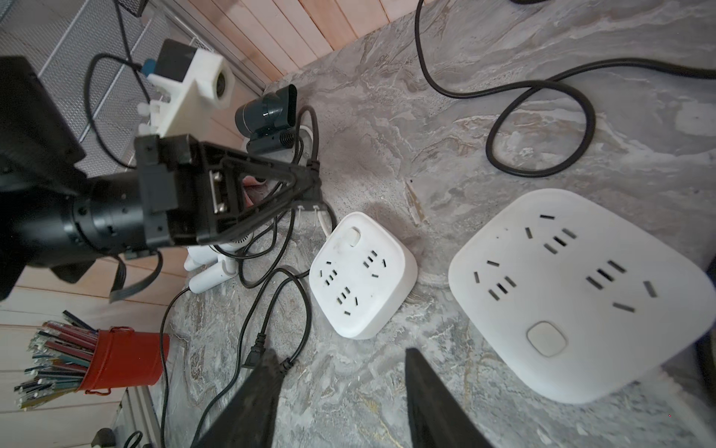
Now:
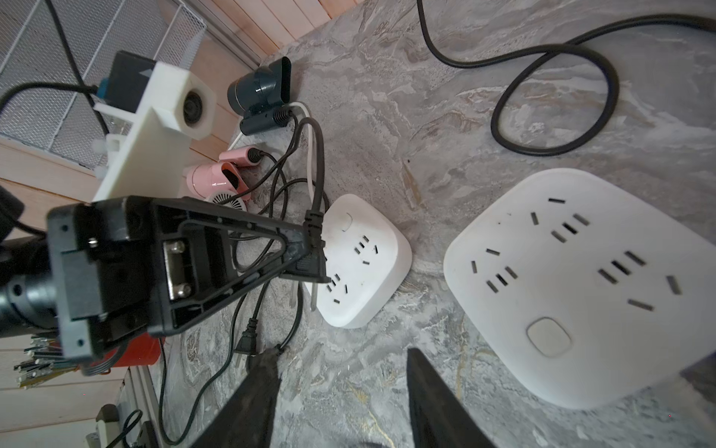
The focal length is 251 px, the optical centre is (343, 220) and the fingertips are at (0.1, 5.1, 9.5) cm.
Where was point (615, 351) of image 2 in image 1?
[605, 348]
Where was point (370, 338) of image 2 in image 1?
[379, 349]
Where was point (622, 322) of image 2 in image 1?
[609, 323]
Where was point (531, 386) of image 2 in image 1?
[533, 384]
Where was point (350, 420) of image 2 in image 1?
[362, 430]
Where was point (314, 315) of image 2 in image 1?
[324, 328]
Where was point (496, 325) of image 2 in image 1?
[499, 330]
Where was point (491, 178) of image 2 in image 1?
[488, 196]
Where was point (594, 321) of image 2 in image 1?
[585, 323]
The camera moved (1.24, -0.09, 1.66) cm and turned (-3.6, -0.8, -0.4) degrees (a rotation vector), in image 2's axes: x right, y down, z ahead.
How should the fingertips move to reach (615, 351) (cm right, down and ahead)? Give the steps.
Match in image 1: (605, 348)
Lens distortion: small
Corrected for the turn = (605, 348) rotated by (3.6, 0.8, 0.4) degrees = (604, 332)
Disparity in y = 332 - 351 = -19 px
Pixels from centre = 332 - 220 = 112 px
Depth = (focal length * move down - pixels from centre * move ahead) / disparity = (251 * (-0.09) - 112 * 1.66) / (-19) = (-22.59 - 185.92) / (-19) = -208.51 / (-19) = 11.0 cm
Right of the camera: about 12.0 cm
Down from the camera: about 5.3 cm
Offset = (right, down, depth) - fingertips = (12.0, 5.3, 11.0) - (0.1, 5.1, 9.5) = (11.9, 0.2, 1.5) cm
Would closing now pinch that exact spot? no
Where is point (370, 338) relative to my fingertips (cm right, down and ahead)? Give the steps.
Match in image 1: (379, 349)
Lens distortion: small
Corrected for the turn = (379, 349) rotated by (3.6, 0.8, 0.4) degrees = (381, 330)
Disparity in x = 381 - 370 = 11 px
Pixels from centre = 381 - 343 = 38 px
Depth = (focal length * move right - pixels from centre * move ahead) / disparity = (251 * 1.24 - 38 * 1.66) / 11 = (311.24 - 63.08) / 11 = 248.16 / 11 = 22.6 cm
Right of the camera: about 2.4 cm
Down from the camera: about 9.9 cm
Offset = (right, down, depth) - fingertips = (2.4, 9.9, 22.6) - (0.1, 5.1, 9.5) = (2.3, 4.8, 13.1) cm
Would closing now pinch that exact spot? no
